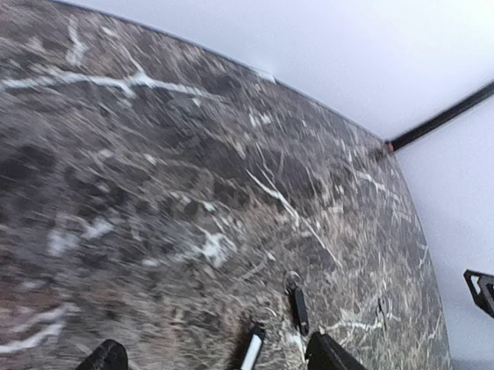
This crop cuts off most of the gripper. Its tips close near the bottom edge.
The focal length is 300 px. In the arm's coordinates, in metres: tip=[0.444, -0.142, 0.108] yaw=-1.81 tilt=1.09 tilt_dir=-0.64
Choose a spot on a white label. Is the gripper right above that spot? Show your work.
White label: pixel (254, 347)
Where the gripper would land: (122, 352)
Offset right in the image ≈ 0.102 m
Offset up in the image ≈ 0.005 m
Image right, in the arm's axes = (cos(yaw), sin(yaw)) = (cos(-1.81), sin(-1.81)) = (-0.237, -0.972)
Image up, in the arm's axes = (-sin(yaw), cos(yaw)) = (0.972, -0.237)
Move = offset right · image right + offset up · image up = 0.102 · (-0.237, -0.972) + 0.005 · (0.972, -0.237) = (-0.019, -0.100) m
Target = tip + move = (0.444, -0.142) + (-0.019, -0.100) = (0.425, -0.242) m
Length of the move = √((-0.019)² + (-0.100)²) = 0.102 m
Lined up (within 0.02 m)? 0.102 ≥ 0.02, so no
